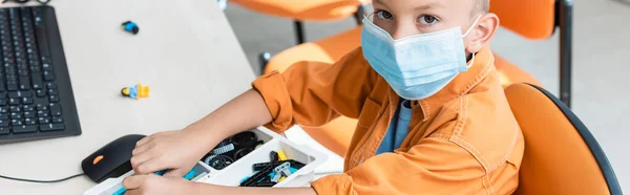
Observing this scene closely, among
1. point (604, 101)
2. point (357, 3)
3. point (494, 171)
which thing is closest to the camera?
point (494, 171)

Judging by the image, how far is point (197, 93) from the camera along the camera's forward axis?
1157mm

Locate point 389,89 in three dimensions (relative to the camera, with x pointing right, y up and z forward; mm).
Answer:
(112, 12, 1020)

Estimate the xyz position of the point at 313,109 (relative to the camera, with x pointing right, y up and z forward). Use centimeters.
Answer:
(0, -2, 112)

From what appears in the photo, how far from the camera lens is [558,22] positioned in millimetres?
1496

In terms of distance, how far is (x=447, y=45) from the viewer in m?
0.91

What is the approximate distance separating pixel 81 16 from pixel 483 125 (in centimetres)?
88

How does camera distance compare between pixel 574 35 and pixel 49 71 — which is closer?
pixel 49 71

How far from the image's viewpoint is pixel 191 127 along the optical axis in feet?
3.30

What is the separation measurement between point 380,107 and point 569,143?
29 centimetres

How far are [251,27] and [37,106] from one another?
196 cm

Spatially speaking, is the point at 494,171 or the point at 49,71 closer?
the point at 494,171

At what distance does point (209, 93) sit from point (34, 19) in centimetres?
42

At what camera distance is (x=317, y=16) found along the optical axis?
1951 millimetres

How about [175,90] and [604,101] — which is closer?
[175,90]

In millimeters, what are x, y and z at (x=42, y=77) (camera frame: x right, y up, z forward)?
(-464, 35, 1143)

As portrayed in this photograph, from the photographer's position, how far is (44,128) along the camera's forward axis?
1.03 meters

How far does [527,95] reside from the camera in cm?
98

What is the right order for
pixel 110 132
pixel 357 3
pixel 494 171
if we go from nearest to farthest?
1. pixel 494 171
2. pixel 110 132
3. pixel 357 3

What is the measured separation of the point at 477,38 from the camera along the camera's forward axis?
3.10 ft

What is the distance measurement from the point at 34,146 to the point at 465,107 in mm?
645

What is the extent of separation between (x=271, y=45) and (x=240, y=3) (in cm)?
79

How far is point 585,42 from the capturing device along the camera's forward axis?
2.69m
